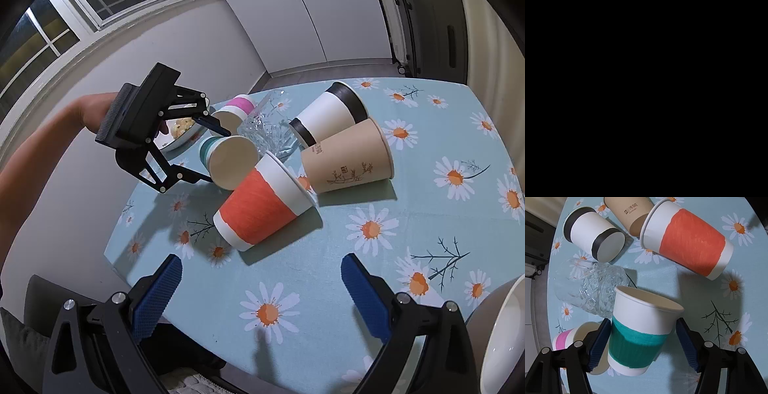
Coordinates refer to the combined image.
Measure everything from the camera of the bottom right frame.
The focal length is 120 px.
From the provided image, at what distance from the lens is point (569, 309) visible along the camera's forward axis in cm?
20.7

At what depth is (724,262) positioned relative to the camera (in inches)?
3.90

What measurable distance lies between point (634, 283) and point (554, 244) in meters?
0.28

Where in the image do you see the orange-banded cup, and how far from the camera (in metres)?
[691, 245], 0.103 metres

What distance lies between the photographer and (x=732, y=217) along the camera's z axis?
0.458ft

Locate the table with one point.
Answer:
[758,284]

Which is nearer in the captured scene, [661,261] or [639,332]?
[639,332]

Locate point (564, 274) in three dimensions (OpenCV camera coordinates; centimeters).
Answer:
(-10.2, -2.6, 12.6)

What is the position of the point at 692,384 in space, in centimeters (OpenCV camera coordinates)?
(7.1, 13.9, 14.0)

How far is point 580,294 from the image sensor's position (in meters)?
0.12

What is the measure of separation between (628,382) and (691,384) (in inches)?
4.00

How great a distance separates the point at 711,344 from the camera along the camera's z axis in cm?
7.5

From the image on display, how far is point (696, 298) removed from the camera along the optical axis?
152mm

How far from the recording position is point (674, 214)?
9.8cm

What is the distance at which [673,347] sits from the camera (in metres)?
0.15

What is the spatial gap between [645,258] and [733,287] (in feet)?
0.44

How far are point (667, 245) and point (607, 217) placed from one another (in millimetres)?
172

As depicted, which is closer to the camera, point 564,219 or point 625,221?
point 625,221

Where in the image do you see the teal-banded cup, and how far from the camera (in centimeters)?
(638, 335), 10.0 centimeters

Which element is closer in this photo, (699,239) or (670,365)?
(699,239)
